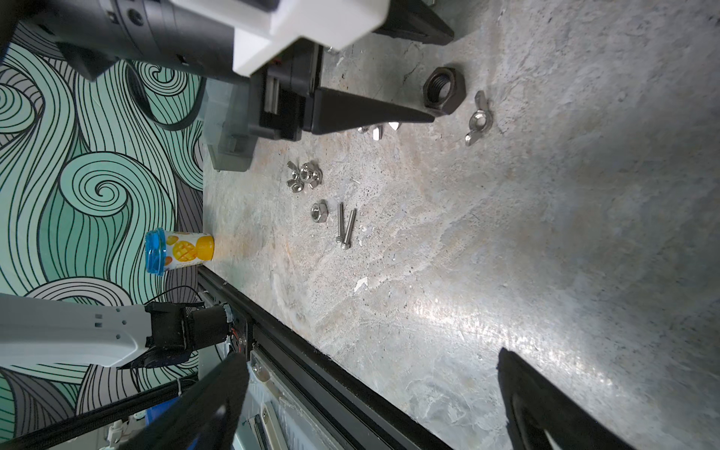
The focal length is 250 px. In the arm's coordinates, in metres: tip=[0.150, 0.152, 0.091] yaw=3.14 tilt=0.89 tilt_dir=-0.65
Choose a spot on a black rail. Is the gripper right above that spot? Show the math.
Black rail: at (311, 351)
Going straight down, the gripper lands at: (468, 312)
Offset right in the image ≈ -0.185 m
Offset up in the image ≈ -0.083 m
Image right, in the arm's axes = (cos(yaw), sin(yaw)) = (cos(3.14), sin(3.14)) = (-1.000, 0.002)
Image up, in the arm's axes = (-sin(yaw), cos(yaw)) = (-0.002, -1.000)
Move = offset right · image right + offset up · image up = -0.185 · (-1.000, 0.002) + (-0.083) · (-0.002, -1.000) = (0.185, 0.083) m
Target = tip + move = (0.150, 0.152) + (0.185, 0.083) = (0.335, 0.235) m
Distance to move = √(0.185² + 0.083²) = 0.203 m
Lined up (within 0.02 m)? 0.203 ≥ 0.02, so no
